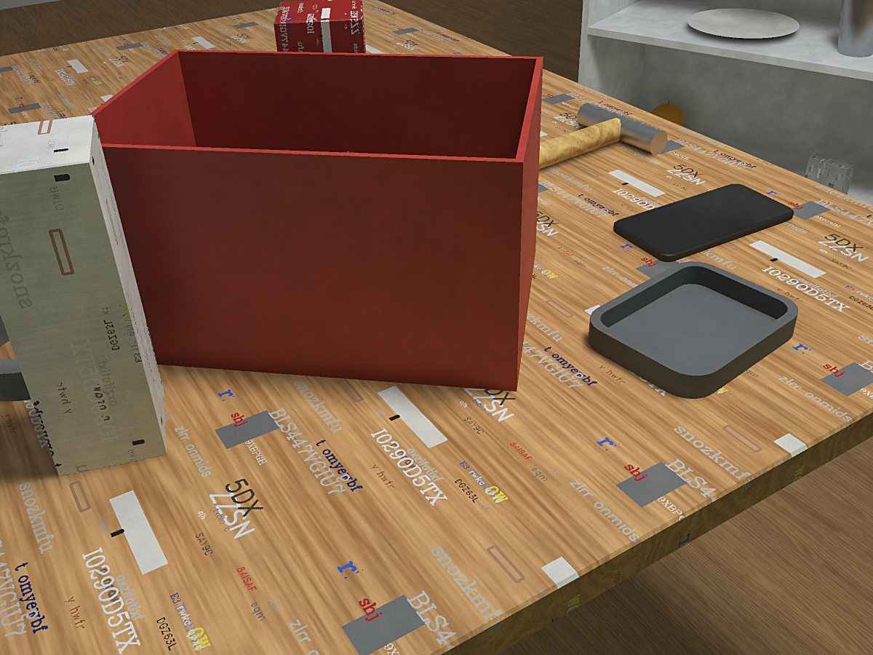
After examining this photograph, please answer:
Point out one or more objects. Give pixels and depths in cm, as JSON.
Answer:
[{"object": "phone", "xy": [702, 222], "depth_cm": 79.2}, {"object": "box", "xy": [75, 299], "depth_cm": 49.3}]

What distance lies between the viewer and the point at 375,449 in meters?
0.567

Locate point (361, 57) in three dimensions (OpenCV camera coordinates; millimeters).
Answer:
(-59, -213, 698)

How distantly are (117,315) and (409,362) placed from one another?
198mm

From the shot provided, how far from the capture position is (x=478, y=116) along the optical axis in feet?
2.328

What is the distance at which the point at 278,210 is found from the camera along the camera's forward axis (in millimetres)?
561

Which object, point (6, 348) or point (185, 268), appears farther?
point (6, 348)

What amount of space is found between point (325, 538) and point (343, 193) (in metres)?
0.208

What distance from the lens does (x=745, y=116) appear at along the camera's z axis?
1999 millimetres

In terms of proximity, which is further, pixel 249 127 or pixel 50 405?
pixel 249 127

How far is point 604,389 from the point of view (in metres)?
0.611

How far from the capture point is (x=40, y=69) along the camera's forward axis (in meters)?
1.244

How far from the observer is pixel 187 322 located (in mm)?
624

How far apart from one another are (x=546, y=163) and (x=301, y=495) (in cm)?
49.8

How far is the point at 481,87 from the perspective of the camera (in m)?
0.696

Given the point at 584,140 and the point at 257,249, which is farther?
the point at 584,140

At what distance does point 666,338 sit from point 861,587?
0.949 meters

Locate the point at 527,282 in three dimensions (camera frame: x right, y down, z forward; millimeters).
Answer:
(67, -34, 657)
